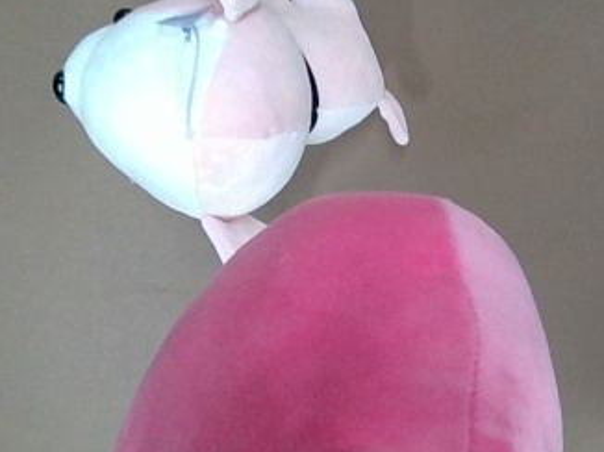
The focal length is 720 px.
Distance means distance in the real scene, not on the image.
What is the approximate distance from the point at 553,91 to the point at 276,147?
227 millimetres

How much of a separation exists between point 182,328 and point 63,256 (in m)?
0.380

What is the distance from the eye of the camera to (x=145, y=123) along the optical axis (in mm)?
321

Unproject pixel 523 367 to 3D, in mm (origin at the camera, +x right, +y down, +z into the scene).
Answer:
(57, 36, 177)

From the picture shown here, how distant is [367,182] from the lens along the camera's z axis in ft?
1.673

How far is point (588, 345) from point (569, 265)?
79 mm

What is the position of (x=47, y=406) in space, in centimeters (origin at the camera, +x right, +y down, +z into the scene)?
(-21.2, 15.3, 62.1)

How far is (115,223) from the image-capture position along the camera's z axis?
1.774ft

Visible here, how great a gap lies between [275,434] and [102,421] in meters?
0.495

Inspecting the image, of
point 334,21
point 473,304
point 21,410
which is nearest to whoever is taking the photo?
point 473,304

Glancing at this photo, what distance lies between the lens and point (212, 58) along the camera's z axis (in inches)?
12.55

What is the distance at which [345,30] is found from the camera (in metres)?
0.431

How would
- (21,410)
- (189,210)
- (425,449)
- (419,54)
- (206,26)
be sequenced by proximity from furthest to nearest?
(21,410), (419,54), (189,210), (206,26), (425,449)

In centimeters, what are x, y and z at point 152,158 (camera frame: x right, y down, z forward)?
(-6.3, -2.8, 32.8)

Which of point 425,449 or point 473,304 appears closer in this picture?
point 425,449

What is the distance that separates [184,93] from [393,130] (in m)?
0.179

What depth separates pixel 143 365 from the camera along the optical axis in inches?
23.40

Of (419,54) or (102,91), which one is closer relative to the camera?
(102,91)

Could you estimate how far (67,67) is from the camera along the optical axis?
0.355 metres

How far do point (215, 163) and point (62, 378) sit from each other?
35.5 cm

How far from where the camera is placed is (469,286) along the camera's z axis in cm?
18.4

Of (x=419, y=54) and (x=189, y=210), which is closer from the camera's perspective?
(x=189, y=210)

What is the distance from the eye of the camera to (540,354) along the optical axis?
0.610ft
